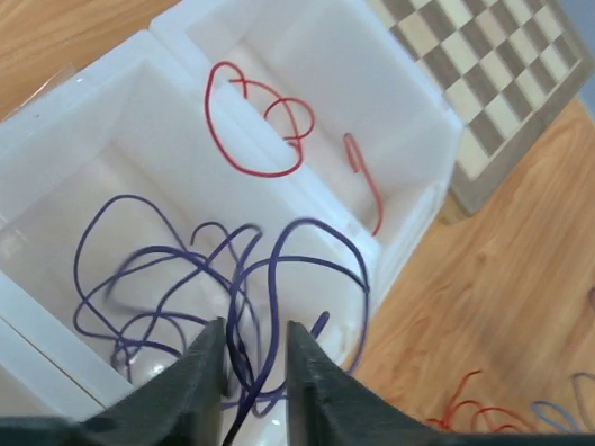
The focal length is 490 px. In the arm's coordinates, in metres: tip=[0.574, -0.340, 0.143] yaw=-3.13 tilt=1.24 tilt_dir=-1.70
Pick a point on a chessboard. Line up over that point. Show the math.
Chessboard: pixel (501, 51)
Spot straight below the gripper: (167, 372)
Error right in the picture ≈ 0.259 m
Error up in the picture ≈ 0.283 m
Picture right, in the arm's axes = (cos(yaw), sin(yaw)) = (cos(-3.13), sin(-3.13)) = (-1.000, -0.012)
Picture up, in the arm's axes = (-sin(yaw), cos(yaw)) = (0.012, -1.000)
Move = error right × picture right + error up × picture up = 0.259 × (-1.000, -0.012) + 0.283 × (0.012, -1.000) = (-0.256, -0.286) m
Target = tip + move = (0.574, -0.340) + (-0.256, -0.286) = (0.318, -0.626) m
Length of the move = √((-0.256)² + (-0.286)²) = 0.384 m
Lined up already (within 0.02 m)? 0.384 ≥ 0.02, so no
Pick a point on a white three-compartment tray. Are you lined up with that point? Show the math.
White three-compartment tray: pixel (3, 233)
Spot straight below the gripper: (167, 372)
Error right in the picture ≈ -0.085 m
Error up in the picture ≈ 0.059 m
Picture right, in the arm's axes = (cos(yaw), sin(yaw)) = (cos(-3.13), sin(-3.13)) = (-1.000, -0.012)
Picture up, in the arm's axes = (-sin(yaw), cos(yaw)) = (0.012, -1.000)
Move = error right × picture right + error up × picture up = -0.085 × (-1.000, -0.012) + 0.059 × (0.012, -1.000) = (0.086, -0.058) m
Target = tip + move = (0.574, -0.340) + (0.086, -0.058) = (0.660, -0.398) m
Length of the move = √(0.086² + (-0.058)²) = 0.104 m
Lined up (within 0.02 m)? 0.104 ≥ 0.02, so no
